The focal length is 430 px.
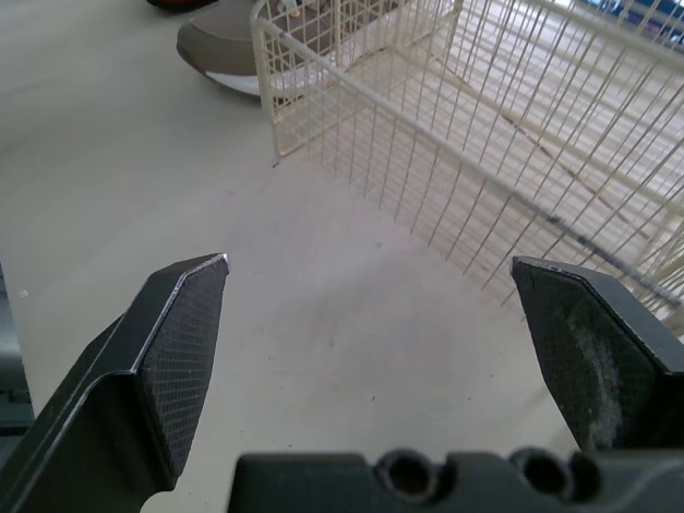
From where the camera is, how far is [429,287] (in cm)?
27.4

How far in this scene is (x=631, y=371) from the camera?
63mm

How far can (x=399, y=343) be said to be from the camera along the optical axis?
0.834 ft

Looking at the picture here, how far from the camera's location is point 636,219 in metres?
0.297

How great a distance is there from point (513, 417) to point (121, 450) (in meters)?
0.218

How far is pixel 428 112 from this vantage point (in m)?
0.358

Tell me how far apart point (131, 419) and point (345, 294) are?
212 mm

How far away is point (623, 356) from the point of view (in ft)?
0.212

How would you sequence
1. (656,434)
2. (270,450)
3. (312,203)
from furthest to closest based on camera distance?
(312,203) > (270,450) > (656,434)

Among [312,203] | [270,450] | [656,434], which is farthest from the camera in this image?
[312,203]

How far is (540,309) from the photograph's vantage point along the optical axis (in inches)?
3.53

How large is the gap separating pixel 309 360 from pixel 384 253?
0.088 m

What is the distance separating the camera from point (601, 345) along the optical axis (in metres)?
0.069

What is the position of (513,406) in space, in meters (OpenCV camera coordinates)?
(0.094, 0.082, 0.234)

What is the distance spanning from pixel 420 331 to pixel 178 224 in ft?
0.587

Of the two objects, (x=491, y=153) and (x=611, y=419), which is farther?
(x=491, y=153)

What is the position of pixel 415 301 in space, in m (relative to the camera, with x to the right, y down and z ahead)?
(0.045, 0.028, 0.269)

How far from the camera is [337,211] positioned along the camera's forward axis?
307 millimetres

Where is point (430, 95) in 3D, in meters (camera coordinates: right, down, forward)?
(0.076, -0.139, 0.366)

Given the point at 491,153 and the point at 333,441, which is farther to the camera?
the point at 491,153

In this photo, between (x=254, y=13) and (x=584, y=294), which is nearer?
(x=584, y=294)

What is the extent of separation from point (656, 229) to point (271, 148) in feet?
0.939

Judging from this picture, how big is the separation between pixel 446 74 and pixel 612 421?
372mm
